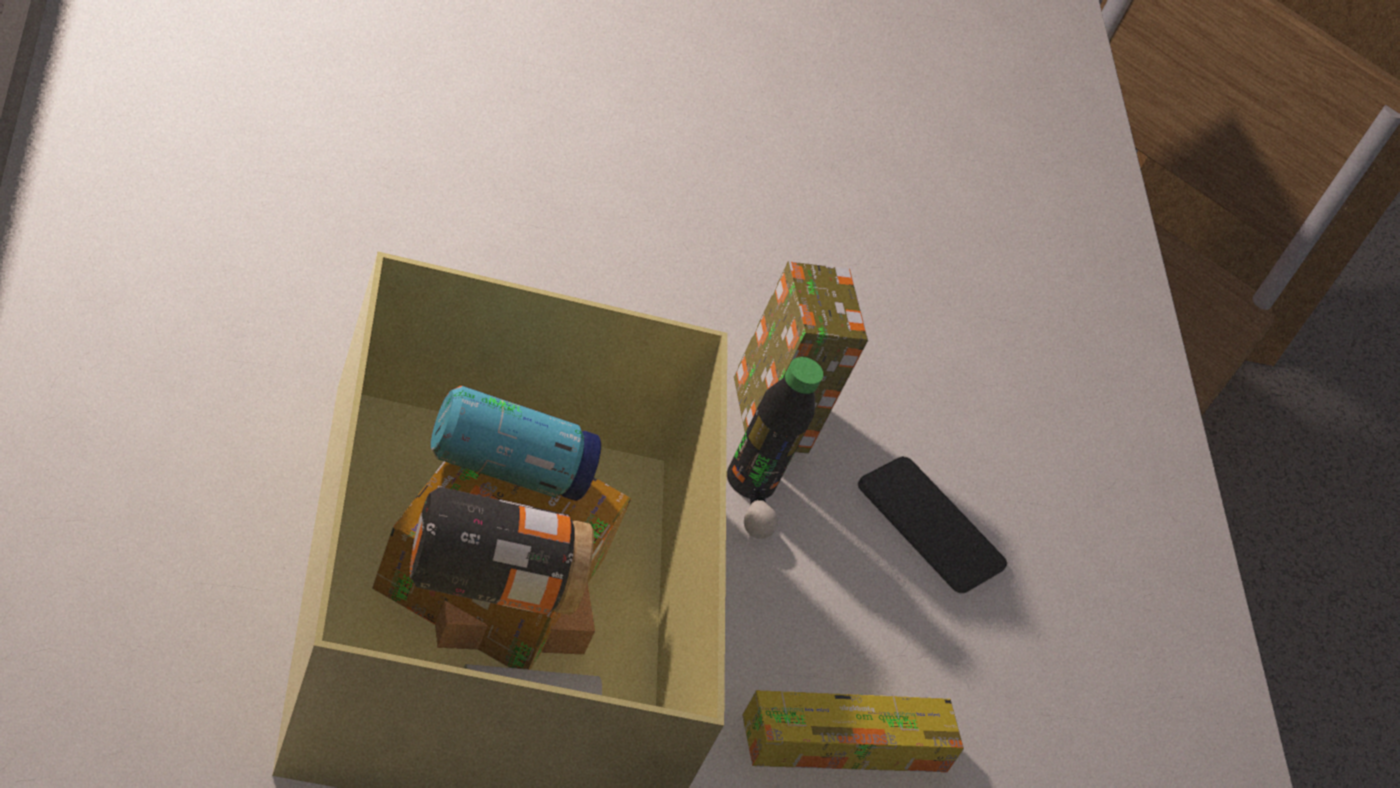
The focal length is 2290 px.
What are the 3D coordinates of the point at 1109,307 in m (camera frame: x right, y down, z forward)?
(0.426, -0.090, 2.384)

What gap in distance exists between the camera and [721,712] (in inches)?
65.49

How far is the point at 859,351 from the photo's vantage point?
200.8 cm

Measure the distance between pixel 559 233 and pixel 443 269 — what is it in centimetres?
33.8

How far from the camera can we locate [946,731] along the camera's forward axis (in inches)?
74.41

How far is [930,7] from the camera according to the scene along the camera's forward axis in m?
2.648

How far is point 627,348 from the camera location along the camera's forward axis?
193.9 centimetres

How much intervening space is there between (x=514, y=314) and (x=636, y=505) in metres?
0.210

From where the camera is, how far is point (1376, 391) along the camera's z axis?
12.722 ft

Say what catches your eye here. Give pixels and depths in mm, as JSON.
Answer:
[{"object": "jar", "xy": [501, 552], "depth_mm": 1718}]

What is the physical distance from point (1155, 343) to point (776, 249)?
1.358 ft

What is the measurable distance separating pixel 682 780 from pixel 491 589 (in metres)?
0.202

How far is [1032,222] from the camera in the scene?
2.439 metres

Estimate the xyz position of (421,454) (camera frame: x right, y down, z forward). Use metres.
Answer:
(-0.238, 0.052, 1.961)

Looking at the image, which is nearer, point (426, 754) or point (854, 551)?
point (426, 754)

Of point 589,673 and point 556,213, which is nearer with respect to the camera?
point 589,673

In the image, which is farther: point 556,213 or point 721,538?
point 556,213

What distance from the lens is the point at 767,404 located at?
77.94 inches
